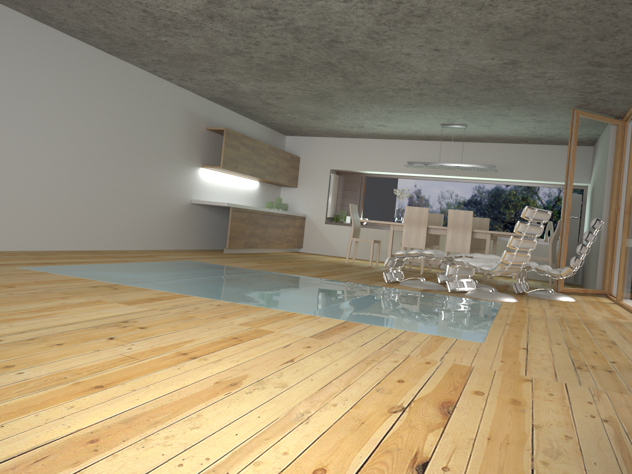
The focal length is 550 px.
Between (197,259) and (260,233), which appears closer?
(197,259)

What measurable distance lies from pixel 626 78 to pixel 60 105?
6190mm

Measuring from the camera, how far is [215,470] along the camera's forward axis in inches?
48.5

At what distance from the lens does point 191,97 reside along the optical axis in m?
8.47

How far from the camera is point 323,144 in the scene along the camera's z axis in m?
11.5

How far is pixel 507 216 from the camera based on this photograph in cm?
1050

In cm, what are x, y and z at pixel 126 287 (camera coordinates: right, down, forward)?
(-136, 48, 394)

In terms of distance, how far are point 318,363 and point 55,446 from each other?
3.88 feet

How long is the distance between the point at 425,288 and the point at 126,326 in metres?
4.02

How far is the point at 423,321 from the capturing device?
369cm

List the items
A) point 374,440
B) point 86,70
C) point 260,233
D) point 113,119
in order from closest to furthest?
1. point 374,440
2. point 86,70
3. point 113,119
4. point 260,233

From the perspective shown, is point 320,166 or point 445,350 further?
point 320,166

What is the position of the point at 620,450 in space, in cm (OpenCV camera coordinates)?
(90, 68, 161)

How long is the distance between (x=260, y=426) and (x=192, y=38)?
17.0ft

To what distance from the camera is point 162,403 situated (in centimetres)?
163

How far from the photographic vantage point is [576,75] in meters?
5.86

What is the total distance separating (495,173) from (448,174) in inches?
34.2

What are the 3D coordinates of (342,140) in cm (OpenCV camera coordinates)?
(54, -166, 1132)

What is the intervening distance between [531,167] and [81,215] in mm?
7621

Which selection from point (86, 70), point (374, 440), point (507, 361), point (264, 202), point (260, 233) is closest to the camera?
point (374, 440)

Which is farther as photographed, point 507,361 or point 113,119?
point 113,119

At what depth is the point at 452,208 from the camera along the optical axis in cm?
1087

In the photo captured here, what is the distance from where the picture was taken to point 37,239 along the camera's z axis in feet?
19.8
